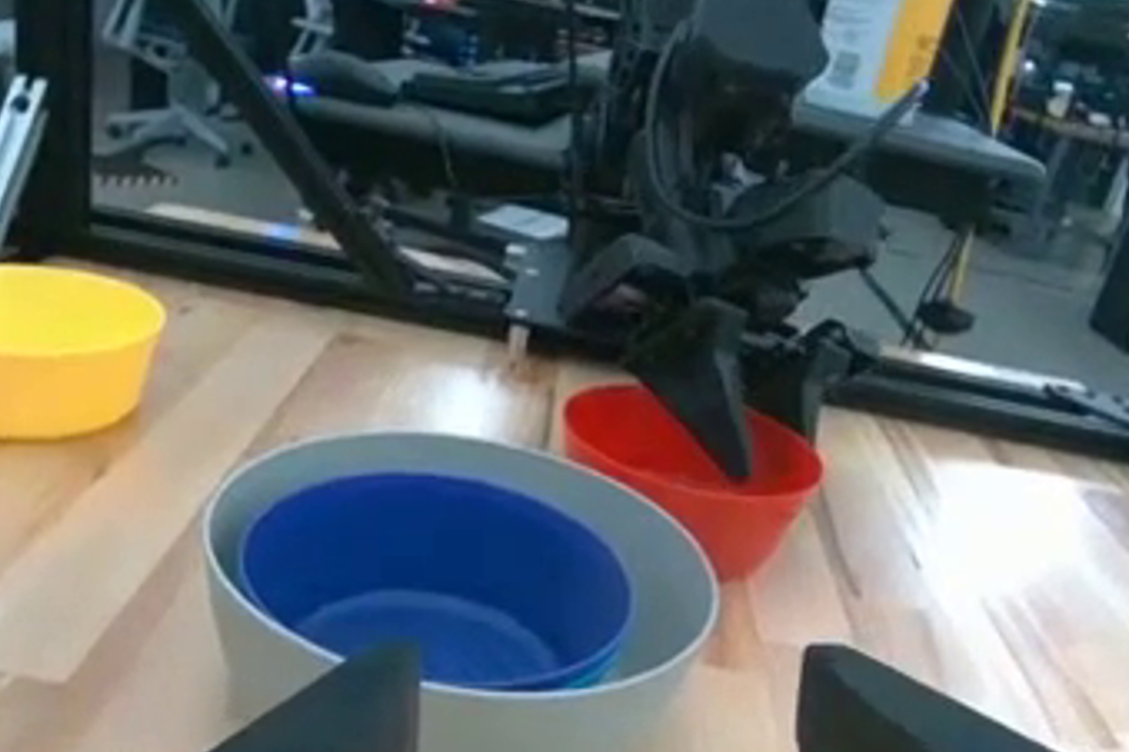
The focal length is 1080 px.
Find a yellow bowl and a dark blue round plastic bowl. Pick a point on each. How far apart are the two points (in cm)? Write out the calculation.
Yellow bowl: at (48, 357), depth ≈ 44.3 cm
Dark blue round plastic bowl: at (394, 557), depth ≈ 37.9 cm
Gap in the image plane ≈ 17.0 cm
Depth gap = 44.3 - 37.9 = 6.4 cm
Total distance = sqrt(gap in the image plane^2 + depth gap^2) = sqrt(17.0^2 + 6.4^2) = 18.2 cm
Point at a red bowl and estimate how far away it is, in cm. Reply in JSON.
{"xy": [744, 517], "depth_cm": 44.2}
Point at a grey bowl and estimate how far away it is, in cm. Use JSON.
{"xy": [521, 750], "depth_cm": 28.8}
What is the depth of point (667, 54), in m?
0.512
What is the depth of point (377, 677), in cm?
9.4
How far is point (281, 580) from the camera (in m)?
0.347
